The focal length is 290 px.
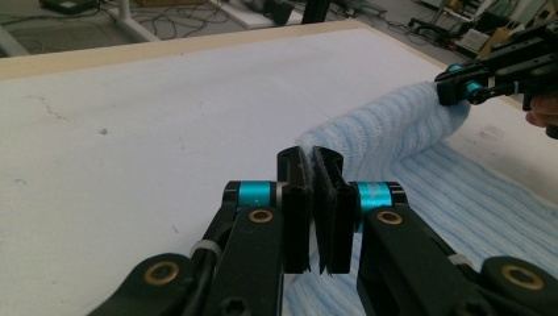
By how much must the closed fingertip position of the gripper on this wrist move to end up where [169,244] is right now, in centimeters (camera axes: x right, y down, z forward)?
(-7.2, 4.2, 4.9)

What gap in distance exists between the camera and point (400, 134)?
0.732 feet

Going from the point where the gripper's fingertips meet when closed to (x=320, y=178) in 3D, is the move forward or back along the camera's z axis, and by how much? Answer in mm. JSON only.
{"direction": "back", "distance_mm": 23}

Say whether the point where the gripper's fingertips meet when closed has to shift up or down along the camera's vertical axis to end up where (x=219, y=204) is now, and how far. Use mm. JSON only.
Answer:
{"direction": "down", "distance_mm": 23}

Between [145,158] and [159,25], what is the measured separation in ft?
6.276

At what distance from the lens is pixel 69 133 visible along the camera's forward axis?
0.668ft

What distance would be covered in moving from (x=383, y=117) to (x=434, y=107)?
3.38 inches

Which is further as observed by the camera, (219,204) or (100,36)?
(100,36)

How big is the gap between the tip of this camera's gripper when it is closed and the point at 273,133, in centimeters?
14.8

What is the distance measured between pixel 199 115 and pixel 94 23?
1861mm

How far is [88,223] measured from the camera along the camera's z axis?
0.161 metres

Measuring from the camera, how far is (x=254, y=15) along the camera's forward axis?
7.183 feet

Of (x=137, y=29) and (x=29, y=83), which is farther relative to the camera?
(x=137, y=29)

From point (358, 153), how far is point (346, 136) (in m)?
0.015

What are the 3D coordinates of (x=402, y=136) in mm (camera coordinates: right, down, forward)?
(98, -17, 227)

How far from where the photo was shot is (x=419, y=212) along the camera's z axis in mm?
226

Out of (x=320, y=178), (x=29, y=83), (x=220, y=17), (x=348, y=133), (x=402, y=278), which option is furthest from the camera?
(x=220, y=17)

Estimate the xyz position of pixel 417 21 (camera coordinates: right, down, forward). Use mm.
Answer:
(1538, -1513, 3146)

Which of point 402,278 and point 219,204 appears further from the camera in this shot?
point 219,204

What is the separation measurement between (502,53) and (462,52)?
333.7cm

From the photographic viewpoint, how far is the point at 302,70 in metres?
0.365

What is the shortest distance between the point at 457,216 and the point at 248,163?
0.579 ft

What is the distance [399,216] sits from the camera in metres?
0.072

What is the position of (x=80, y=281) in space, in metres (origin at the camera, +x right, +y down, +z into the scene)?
(-0.097, 0.060, 0.139)

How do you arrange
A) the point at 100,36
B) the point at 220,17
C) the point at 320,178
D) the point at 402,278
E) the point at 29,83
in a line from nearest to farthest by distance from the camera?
the point at 402,278 → the point at 320,178 → the point at 29,83 → the point at 100,36 → the point at 220,17

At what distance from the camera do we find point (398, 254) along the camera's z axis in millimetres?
58

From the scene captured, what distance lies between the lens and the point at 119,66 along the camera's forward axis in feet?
0.917
